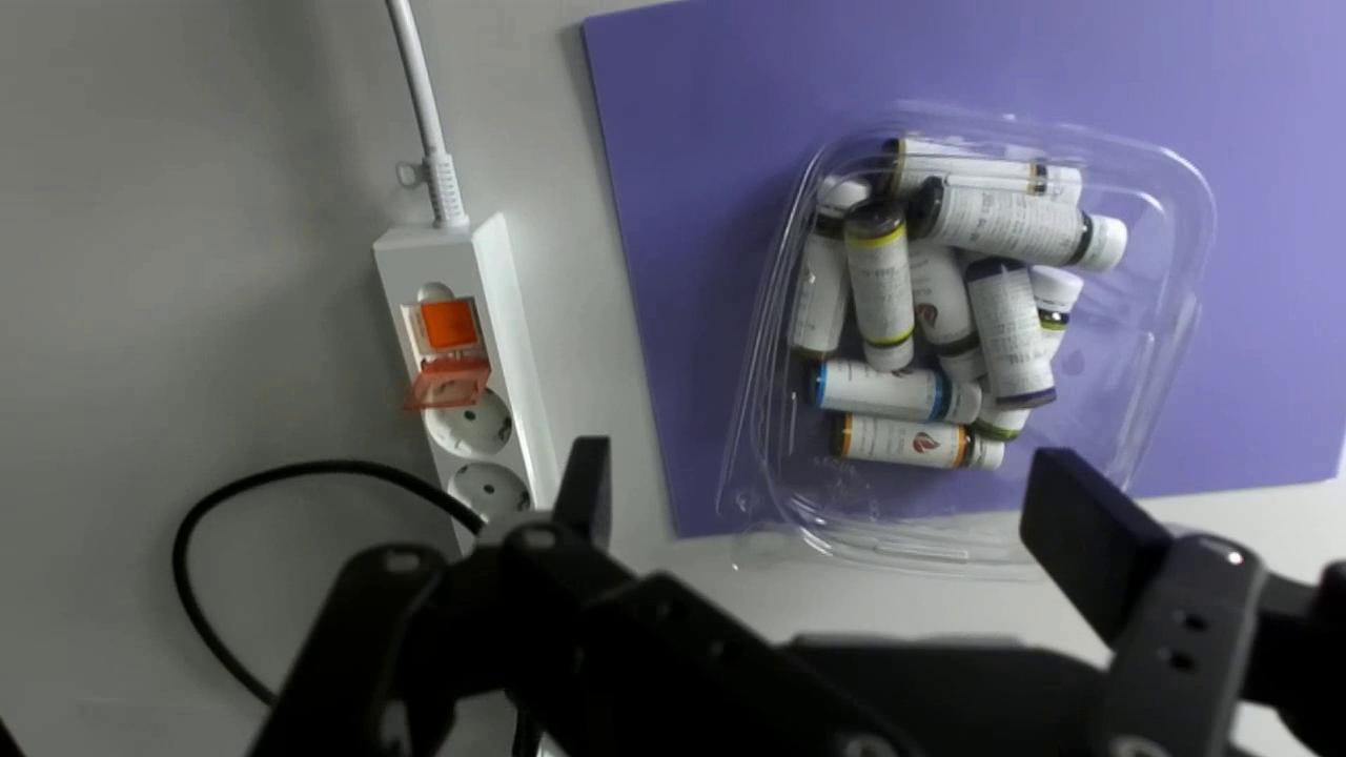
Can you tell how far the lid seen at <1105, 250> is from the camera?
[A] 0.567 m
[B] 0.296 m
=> B
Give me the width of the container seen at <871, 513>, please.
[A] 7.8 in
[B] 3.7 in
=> A
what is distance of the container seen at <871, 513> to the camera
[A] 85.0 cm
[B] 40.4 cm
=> B
